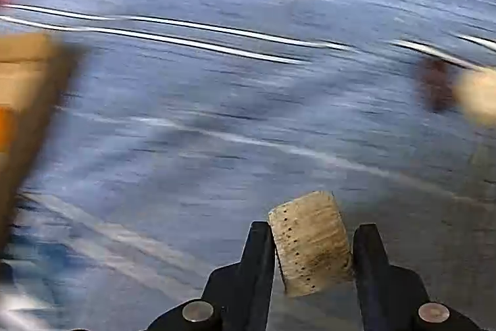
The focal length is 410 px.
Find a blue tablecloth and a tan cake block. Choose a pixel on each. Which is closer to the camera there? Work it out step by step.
Blue tablecloth: at (250, 44), depth ≈ 24.2 cm
Tan cake block: at (310, 251), depth ≈ 10.4 cm
Compare the depths: 10.4 < 24.2
Closer: tan cake block
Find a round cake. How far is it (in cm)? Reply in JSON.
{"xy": [490, 97], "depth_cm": 17.5}
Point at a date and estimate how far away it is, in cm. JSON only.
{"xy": [435, 83], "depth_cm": 18.5}
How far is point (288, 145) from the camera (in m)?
0.199
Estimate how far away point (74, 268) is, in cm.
18.2
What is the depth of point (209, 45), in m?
0.249
